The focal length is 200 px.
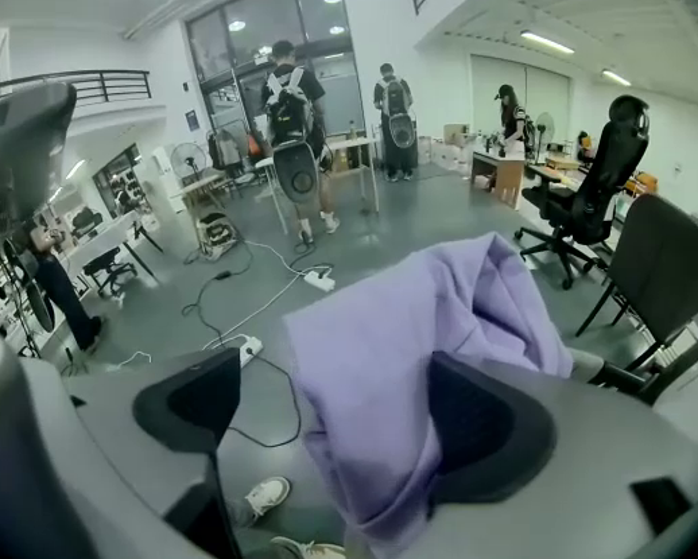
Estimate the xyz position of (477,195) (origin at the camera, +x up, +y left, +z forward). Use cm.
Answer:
(109.8, -180.0, 245.7)

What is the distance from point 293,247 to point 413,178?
2.54 metres

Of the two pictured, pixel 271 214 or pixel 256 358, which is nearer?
pixel 256 358

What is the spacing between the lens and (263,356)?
3.703 feet

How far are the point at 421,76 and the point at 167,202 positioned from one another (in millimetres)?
7162

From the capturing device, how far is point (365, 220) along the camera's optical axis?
225.3 cm

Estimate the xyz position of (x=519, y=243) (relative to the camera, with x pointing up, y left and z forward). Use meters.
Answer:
(0.283, -1.550, 1.568)

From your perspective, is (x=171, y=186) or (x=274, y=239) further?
(x=171, y=186)

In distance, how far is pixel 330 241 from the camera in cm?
198.4

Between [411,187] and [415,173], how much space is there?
92.7 centimetres

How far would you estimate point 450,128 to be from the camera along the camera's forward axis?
390.3 centimetres

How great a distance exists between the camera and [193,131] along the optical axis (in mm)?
3571

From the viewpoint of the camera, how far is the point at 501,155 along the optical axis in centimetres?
195.0

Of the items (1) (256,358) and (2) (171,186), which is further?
(2) (171,186)

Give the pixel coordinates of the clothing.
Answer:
[418, 356]

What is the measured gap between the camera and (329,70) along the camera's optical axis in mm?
3241

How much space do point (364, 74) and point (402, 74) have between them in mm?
841

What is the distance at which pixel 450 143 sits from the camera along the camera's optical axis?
4.11 metres
